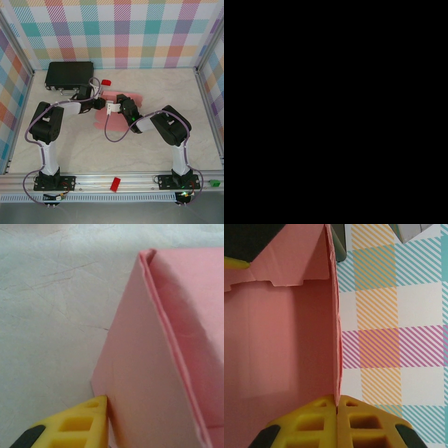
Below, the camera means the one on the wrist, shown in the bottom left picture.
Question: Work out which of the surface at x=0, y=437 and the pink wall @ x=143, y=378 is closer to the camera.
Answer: pink wall @ x=143, y=378

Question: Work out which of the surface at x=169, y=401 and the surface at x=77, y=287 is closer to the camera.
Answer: surface at x=169, y=401

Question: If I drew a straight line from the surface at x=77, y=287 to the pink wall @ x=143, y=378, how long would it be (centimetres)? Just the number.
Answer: 10

